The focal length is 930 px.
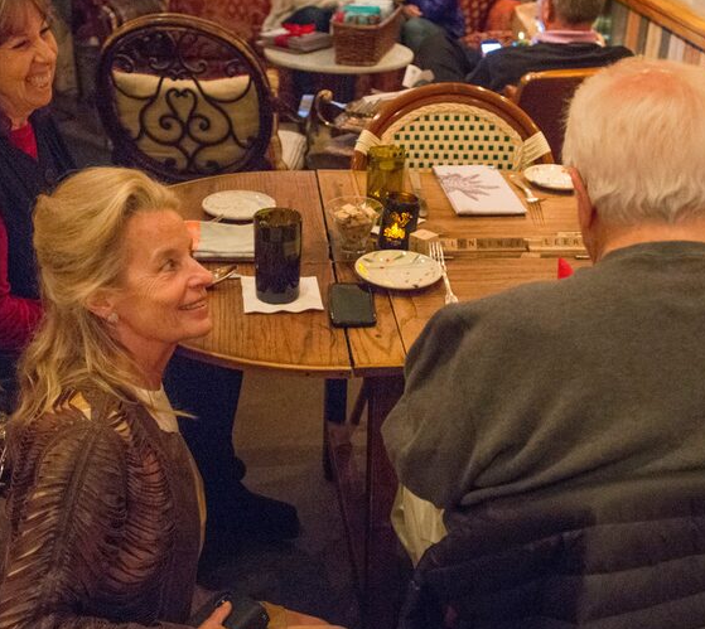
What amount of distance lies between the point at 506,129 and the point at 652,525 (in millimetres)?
1770

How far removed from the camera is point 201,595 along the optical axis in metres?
2.13

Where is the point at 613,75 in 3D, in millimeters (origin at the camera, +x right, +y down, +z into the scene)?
(299, -275, 1065)

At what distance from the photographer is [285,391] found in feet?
9.52

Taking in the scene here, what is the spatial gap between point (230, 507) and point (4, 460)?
1041mm

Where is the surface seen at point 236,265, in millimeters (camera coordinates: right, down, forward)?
(-228, -96, 1835)

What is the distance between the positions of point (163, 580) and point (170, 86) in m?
1.85

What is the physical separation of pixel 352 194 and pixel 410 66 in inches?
88.5

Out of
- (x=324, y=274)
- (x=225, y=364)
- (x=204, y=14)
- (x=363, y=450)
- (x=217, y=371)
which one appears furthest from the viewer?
(x=204, y=14)

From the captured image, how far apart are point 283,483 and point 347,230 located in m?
0.91

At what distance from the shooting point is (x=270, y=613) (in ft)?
5.18

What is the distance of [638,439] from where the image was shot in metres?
0.88

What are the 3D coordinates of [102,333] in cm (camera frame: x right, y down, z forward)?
(-34, 3, 128)

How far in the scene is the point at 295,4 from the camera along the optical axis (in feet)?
16.0

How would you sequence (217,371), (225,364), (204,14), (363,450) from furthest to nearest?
(204,14) → (363,450) → (217,371) → (225,364)

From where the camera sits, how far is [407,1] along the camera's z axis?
5119mm

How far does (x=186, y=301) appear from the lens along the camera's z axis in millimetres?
1326

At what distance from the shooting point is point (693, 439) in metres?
0.89

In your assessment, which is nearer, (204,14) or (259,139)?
(259,139)

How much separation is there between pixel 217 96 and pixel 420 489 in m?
2.06

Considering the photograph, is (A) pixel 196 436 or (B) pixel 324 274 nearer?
(B) pixel 324 274

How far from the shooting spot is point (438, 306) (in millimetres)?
1683

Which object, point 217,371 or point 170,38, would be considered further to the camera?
point 170,38
